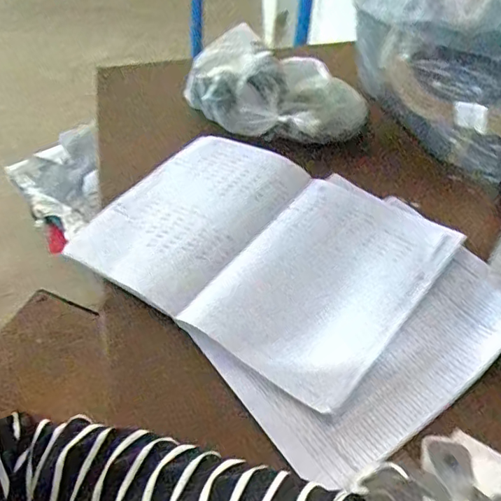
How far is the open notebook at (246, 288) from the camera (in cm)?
54.2
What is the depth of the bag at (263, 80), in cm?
67.2
